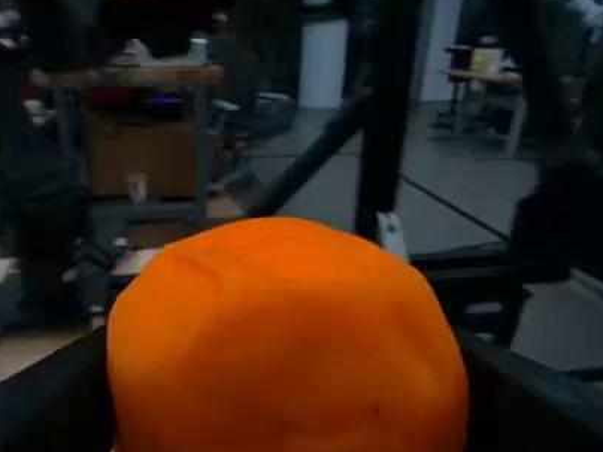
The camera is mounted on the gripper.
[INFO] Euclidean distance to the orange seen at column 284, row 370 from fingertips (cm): 2.8
